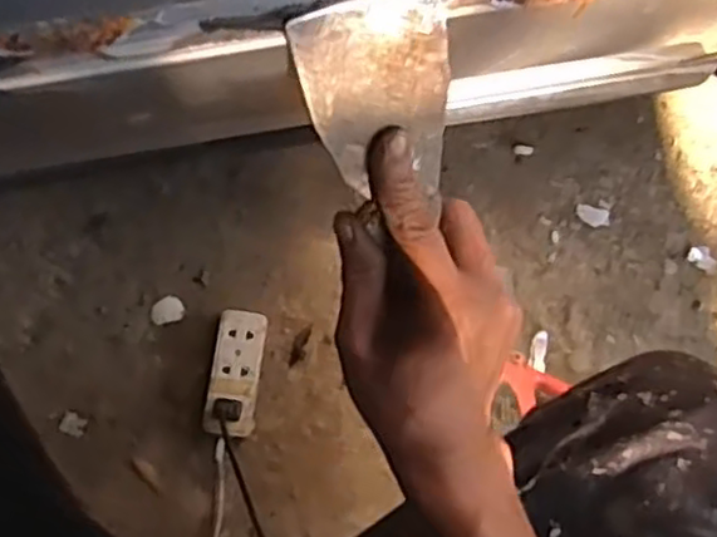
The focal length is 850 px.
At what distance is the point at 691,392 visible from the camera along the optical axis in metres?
0.495

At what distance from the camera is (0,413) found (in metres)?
0.541

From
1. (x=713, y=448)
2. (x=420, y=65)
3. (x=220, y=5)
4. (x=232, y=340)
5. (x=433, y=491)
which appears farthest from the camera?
(x=232, y=340)

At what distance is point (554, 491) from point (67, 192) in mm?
557

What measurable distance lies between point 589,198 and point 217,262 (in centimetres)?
36.6

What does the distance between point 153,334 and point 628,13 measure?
1.778ft

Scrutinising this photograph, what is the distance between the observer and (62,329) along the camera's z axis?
2.614ft

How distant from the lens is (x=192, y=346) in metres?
0.802

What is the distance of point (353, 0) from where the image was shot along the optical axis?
12.60 inches

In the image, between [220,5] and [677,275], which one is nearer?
[220,5]

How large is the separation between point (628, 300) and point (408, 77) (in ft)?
1.775

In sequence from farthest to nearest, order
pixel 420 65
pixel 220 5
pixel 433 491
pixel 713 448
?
pixel 713 448 > pixel 433 491 > pixel 420 65 > pixel 220 5

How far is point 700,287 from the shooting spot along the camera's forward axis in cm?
82.6

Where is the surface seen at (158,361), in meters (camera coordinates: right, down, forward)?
(-0.191, 0.090, 0.800)

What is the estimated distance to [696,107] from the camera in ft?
2.814

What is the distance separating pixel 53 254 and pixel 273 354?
0.779 ft

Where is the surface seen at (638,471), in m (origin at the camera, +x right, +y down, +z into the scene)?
(0.155, 0.112, 0.478)

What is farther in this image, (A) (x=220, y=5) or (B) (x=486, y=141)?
(B) (x=486, y=141)

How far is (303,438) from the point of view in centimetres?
78.9

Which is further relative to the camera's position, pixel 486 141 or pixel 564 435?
pixel 486 141

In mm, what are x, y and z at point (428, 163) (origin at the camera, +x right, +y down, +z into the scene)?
(31, -46, 371)

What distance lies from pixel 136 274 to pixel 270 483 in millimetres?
238

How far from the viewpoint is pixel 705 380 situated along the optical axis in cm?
50.0
